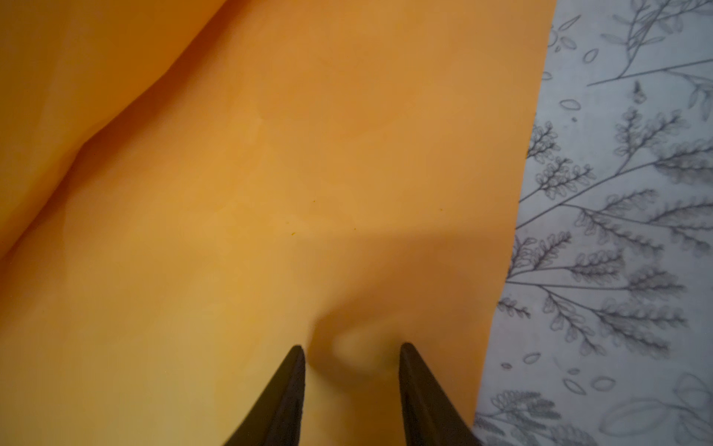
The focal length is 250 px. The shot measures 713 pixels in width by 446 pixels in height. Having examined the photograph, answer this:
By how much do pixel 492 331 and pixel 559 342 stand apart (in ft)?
0.071

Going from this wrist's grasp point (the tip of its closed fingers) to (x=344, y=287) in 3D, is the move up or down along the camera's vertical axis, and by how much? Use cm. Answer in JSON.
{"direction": "up", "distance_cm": 2.4}

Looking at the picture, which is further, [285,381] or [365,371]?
[365,371]

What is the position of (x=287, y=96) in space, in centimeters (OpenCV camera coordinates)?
(-2.9, -5.1, 11.4)

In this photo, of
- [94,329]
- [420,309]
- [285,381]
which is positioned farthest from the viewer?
[94,329]

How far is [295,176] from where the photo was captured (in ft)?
0.357

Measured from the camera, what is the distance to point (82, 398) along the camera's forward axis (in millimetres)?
115

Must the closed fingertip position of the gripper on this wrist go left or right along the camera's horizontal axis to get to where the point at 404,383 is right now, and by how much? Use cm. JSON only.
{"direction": "right", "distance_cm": 1.9}

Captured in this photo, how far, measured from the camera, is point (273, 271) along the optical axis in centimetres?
10.7

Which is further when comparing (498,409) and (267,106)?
(267,106)

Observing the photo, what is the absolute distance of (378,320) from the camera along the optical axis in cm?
9.9

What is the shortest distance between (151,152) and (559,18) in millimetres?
191

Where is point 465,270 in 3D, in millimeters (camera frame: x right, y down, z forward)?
(43, 19, 96)

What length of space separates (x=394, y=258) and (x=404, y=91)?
0.214 feet

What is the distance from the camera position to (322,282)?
0.104 meters

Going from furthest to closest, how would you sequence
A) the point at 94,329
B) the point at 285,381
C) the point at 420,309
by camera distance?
the point at 94,329, the point at 420,309, the point at 285,381

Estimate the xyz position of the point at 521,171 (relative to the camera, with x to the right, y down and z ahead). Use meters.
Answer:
(0.066, -0.017, 0.098)

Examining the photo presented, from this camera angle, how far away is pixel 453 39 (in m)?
0.106

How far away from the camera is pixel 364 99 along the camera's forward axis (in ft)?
0.353

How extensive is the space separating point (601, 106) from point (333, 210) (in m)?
0.110

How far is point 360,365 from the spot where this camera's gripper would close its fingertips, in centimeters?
0.7

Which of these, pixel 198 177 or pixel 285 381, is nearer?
pixel 285 381

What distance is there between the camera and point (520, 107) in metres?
0.101

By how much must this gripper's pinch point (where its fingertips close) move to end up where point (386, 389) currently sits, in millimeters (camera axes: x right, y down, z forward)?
(14, 11, 1)

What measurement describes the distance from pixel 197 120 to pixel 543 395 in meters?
0.176

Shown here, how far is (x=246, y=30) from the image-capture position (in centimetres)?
12.1

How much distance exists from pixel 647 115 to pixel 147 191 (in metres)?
0.210
